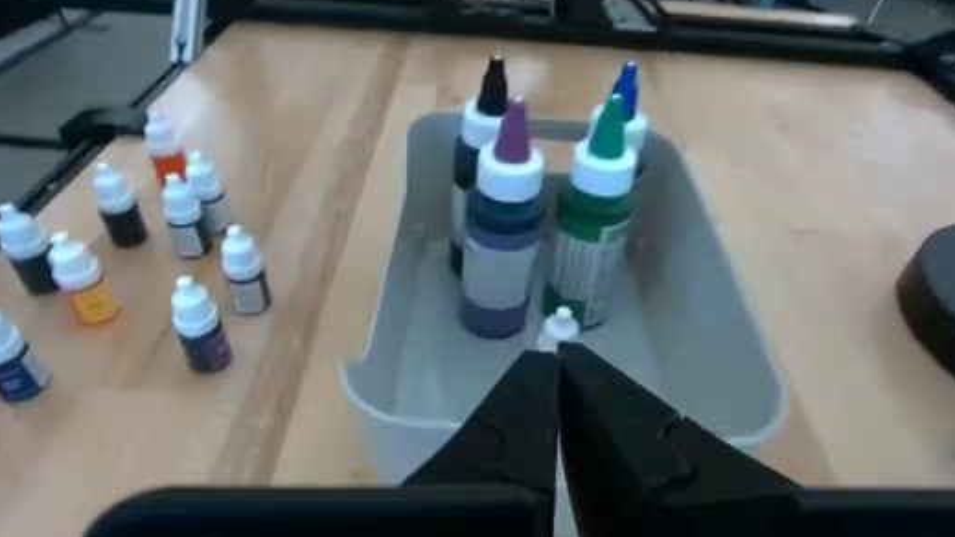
Seen from in front of a backlit sign showing this photo, does the small food coloring bottle at <76, 265> appear to the left or right of the small white-capped bottle at <243, 267>?
1) right
2) left
2) left
After turning the image 90 degrees clockwise, is the small white-capped bottle at <243, 267> above or below the small food coloring bottle at <76, 265>?
1) below
2) above
1) below
